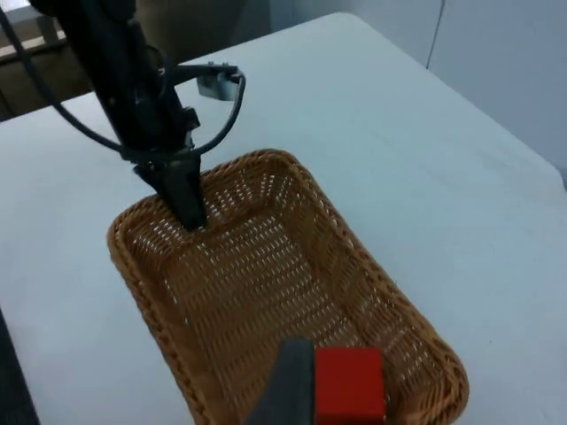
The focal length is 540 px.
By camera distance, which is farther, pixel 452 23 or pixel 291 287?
pixel 452 23

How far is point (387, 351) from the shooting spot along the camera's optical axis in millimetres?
493

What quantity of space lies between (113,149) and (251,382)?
0.781ft

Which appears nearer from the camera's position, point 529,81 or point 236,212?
point 236,212

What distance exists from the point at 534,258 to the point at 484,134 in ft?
0.74

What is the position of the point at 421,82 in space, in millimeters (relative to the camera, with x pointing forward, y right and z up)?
(869, 222, 233)

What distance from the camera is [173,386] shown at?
0.53m

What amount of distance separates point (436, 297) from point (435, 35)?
45.7cm

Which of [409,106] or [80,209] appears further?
[409,106]

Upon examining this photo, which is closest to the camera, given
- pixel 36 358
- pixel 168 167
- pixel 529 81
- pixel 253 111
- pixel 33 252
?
pixel 168 167

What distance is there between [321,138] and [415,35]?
27.4cm

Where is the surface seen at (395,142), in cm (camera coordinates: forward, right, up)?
(77.5, 16.2, 12.3)

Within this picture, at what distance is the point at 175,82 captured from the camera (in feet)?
1.55

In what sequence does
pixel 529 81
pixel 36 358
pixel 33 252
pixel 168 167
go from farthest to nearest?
pixel 529 81 → pixel 33 252 → pixel 36 358 → pixel 168 167

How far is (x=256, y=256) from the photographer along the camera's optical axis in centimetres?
58.7

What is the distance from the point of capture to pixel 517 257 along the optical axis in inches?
25.45

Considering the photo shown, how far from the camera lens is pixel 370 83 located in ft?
2.84

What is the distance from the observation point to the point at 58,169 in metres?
0.72

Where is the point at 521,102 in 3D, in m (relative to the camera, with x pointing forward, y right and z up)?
(0.759, 0.332, 0.175)

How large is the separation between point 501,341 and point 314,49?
1.896 feet

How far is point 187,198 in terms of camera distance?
0.49 metres

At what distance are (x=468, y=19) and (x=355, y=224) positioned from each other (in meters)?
0.36

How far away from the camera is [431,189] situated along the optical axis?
0.71 metres
